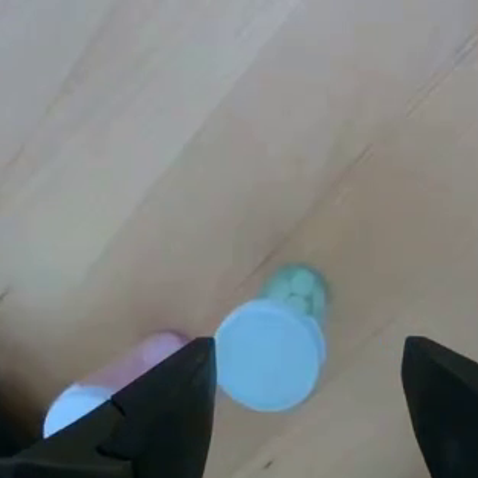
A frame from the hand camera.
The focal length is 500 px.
Prompt: Tell me if the white cap near x=272, y=350 is wider than 0.064 meters. Yes or no?
Response: No.

Prompt: Please tell me the depth of the white cap near x=272, y=350 as seen from the camera. Use a full sentence.
Response: The scene depth at the white cap near x=272, y=350 is 0.117 meters.

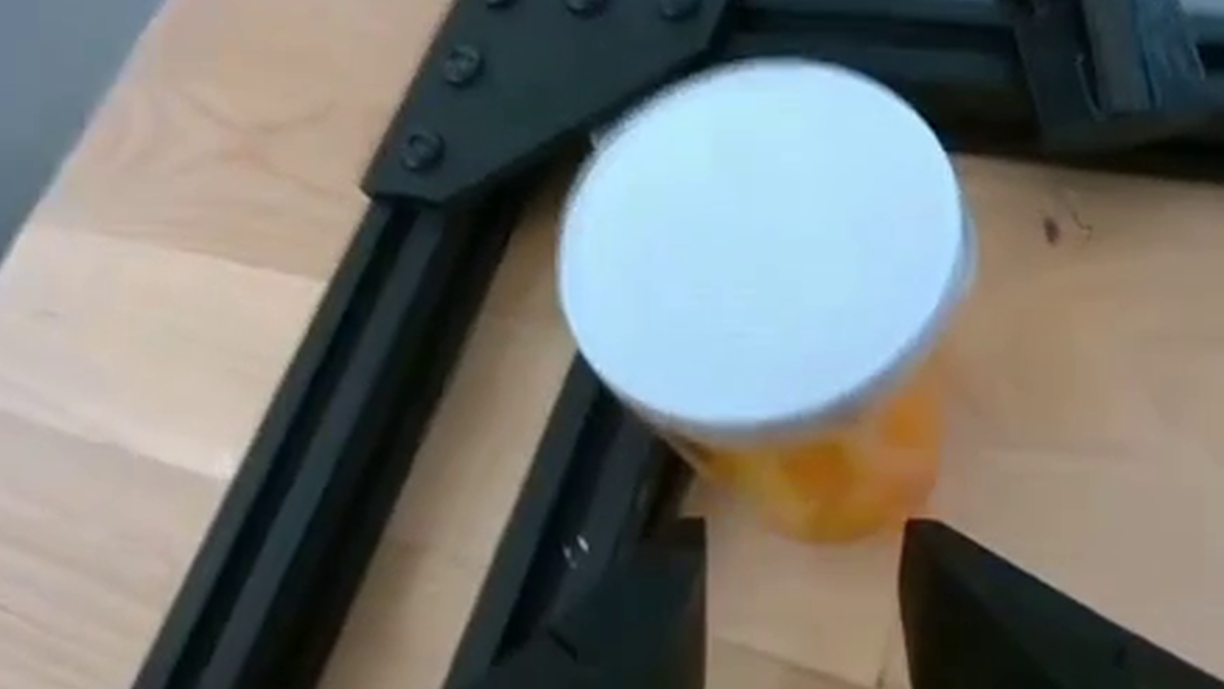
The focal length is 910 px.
Prompt: Please tell me the depth of the white cap as seen from the camera. Tell me briefly.
Response: The scene depth at the white cap is 0.097 meters.

